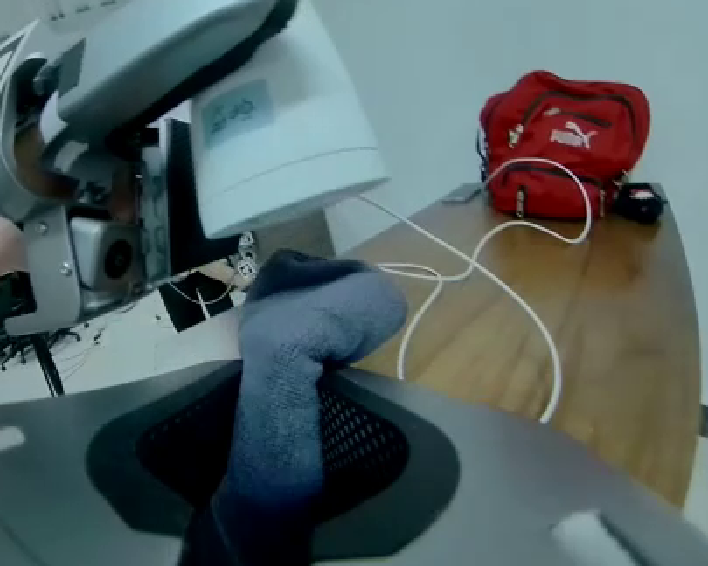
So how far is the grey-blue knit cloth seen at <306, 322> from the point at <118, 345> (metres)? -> 2.832 meters
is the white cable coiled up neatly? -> no, it's loosely looped
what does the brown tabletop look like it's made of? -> wood, or a wood-look laminate
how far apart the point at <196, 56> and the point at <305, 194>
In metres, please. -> 0.048 meters
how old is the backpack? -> can't tell from the photo
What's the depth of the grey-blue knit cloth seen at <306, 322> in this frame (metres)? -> 0.092 meters
